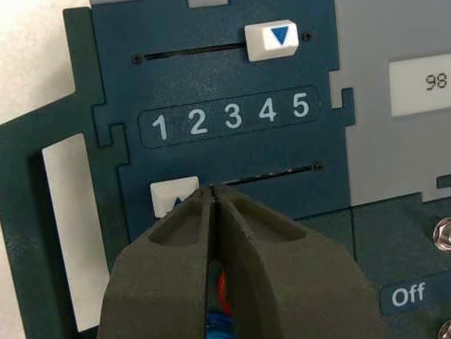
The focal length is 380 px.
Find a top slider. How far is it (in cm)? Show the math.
Location: (272, 38)
Edges: (246, 44), (298, 36)
Apparent size = sqrt((298 - 246)^2 + (44 - 36)^2) = 53 px
Physical size ≈ 1.9 cm
Distance from the camera = focal length * physical size / apparent size = 380 * 1.9 / 53 = 13.6 cm
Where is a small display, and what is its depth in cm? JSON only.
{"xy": [435, 81], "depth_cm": 17.1}
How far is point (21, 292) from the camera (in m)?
0.148
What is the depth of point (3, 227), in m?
0.145
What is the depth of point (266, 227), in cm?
9.7
